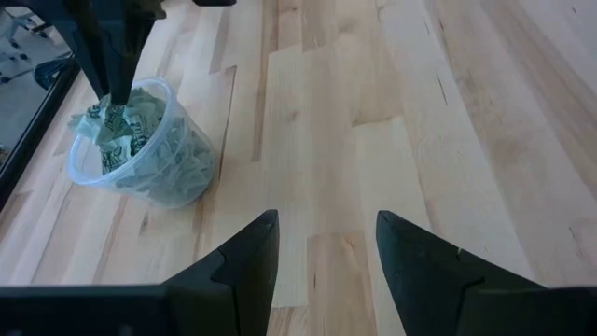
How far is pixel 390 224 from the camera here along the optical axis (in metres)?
0.092

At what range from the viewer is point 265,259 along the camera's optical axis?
82mm

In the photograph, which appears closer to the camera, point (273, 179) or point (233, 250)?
point (233, 250)

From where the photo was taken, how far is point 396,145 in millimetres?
237

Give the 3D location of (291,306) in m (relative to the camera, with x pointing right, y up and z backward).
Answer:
(-0.007, -0.093, -0.206)

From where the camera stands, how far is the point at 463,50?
25.9cm

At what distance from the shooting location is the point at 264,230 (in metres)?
0.087

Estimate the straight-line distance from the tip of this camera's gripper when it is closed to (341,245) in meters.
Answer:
0.111

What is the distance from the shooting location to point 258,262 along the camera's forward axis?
7.4 centimetres

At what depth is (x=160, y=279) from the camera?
0.258 meters

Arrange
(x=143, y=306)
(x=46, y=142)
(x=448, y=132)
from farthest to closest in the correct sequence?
(x=46, y=142) → (x=448, y=132) → (x=143, y=306)

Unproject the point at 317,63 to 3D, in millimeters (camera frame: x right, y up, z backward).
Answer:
(18, 115, -322)

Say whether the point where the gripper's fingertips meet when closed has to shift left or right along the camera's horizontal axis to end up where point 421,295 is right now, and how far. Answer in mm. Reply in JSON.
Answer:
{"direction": "right", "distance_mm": 20}

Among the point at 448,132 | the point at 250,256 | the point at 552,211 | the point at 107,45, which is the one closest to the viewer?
the point at 250,256

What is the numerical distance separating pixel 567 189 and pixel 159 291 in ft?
0.748

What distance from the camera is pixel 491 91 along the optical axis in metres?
0.230

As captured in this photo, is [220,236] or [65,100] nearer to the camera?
[220,236]

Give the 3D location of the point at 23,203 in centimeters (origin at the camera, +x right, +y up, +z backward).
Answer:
(-37.0, -4.3, -39.9)

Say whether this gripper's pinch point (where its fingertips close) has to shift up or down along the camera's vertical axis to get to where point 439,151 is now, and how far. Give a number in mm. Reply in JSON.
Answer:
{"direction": "up", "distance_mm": 33}

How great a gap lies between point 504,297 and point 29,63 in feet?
14.827

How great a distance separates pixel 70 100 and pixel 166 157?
1.348 feet

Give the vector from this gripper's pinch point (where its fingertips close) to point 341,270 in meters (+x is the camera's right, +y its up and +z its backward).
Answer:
(0.018, -0.049, -0.096)

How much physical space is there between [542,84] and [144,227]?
35.9 centimetres

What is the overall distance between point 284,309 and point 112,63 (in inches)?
8.10

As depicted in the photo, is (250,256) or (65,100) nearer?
(250,256)

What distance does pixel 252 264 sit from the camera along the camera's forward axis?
0.068 metres

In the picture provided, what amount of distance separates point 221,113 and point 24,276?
10.91 inches
